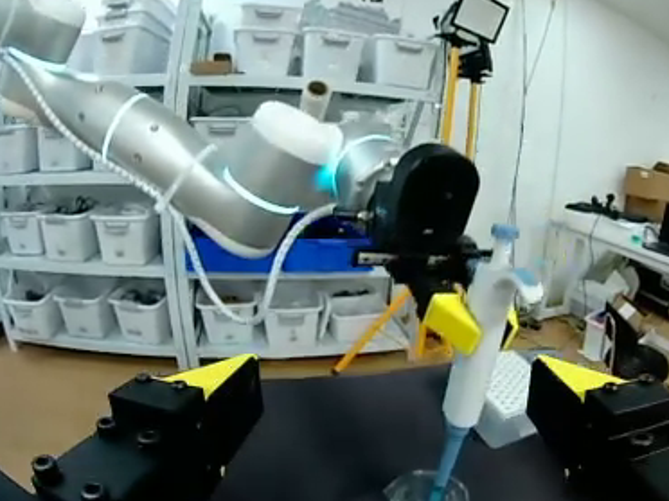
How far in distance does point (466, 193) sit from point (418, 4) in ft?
7.31

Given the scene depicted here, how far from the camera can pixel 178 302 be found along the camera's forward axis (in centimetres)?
166.0

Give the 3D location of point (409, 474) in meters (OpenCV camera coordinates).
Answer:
(0.057, 0.200, 0.288)

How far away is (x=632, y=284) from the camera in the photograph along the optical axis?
91.38 inches

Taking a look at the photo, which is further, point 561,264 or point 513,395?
point 561,264

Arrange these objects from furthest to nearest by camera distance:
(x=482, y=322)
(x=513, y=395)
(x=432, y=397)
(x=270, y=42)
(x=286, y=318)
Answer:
(x=286, y=318) > (x=270, y=42) > (x=432, y=397) > (x=513, y=395) > (x=482, y=322)

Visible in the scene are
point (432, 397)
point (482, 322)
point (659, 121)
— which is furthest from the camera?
point (659, 121)

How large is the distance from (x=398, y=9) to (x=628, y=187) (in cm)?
233.4

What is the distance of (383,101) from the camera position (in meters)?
1.86

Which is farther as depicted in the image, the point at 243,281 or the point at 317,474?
the point at 243,281

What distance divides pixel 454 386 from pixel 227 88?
1.91m

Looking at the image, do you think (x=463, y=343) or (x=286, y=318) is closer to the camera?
(x=463, y=343)

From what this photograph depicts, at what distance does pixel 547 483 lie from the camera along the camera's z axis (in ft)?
1.07

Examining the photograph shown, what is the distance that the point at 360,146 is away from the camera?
16.03 inches

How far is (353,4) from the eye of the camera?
187.5 cm

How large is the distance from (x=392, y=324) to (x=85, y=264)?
1643 millimetres

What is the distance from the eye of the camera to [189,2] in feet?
4.23

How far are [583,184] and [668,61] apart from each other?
191.9 cm

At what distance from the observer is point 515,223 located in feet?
8.01

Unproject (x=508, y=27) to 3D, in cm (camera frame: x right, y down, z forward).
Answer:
(112.4, -151.4, 204.6)

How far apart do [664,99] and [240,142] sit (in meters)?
4.07

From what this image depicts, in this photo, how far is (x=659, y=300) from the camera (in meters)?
2.24

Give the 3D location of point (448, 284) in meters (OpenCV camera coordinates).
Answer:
(0.078, 0.024, 0.253)
